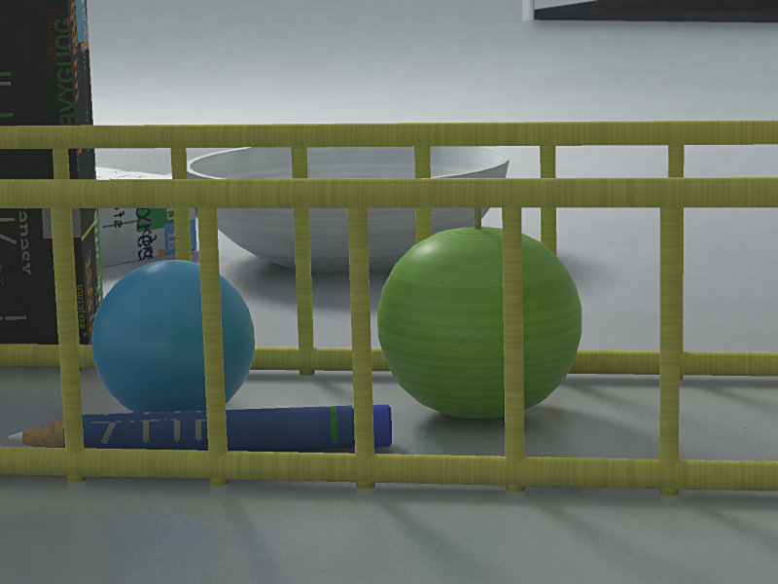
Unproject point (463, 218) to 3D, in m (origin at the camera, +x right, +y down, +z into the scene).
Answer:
(0.035, -0.035, 0.930)

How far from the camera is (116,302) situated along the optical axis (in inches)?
26.17

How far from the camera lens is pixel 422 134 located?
0.719m

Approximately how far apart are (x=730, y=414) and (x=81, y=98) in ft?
0.996

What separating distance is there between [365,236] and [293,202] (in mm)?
24

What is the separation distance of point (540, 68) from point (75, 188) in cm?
141.7

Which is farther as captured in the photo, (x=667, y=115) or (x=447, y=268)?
(x=667, y=115)

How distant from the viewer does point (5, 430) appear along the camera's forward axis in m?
0.680

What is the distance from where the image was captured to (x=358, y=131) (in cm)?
72.3

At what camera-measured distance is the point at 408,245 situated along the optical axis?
92.3cm

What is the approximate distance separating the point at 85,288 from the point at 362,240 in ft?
0.802

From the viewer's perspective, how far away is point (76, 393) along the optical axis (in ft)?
2.009

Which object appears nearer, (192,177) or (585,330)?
(585,330)

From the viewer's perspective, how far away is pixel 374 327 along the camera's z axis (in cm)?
82.5

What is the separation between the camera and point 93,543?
0.559 m

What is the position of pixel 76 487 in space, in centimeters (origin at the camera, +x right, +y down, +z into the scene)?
(-9.8, 6.1, 61.3)

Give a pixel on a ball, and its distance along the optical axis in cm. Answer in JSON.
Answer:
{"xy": [167, 339], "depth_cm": 65.4}

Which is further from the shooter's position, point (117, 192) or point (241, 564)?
point (117, 192)
